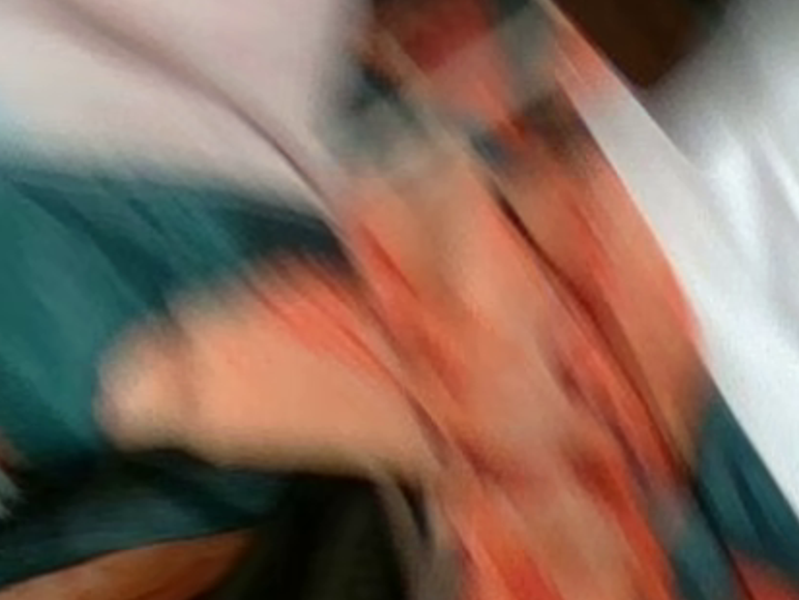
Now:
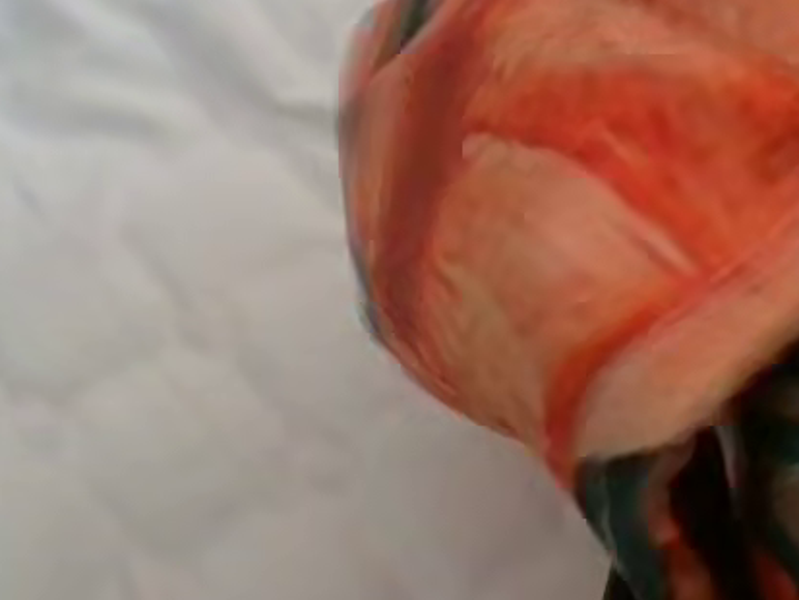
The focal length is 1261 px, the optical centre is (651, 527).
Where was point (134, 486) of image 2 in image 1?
out of view
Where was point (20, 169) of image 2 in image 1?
out of view
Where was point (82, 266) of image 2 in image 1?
out of view
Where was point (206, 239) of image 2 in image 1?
out of view
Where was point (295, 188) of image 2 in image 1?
out of view
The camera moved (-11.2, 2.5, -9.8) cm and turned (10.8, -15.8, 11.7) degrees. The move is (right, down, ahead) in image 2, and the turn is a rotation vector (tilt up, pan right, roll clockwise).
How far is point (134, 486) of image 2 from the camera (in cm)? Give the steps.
Same point in image 1: out of view, so can't triangulate
Depth by eye ≈ 40.8 cm
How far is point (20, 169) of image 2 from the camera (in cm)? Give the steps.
Same point in image 1: out of view, so can't triangulate
Depth by eye ≈ 43.5 cm
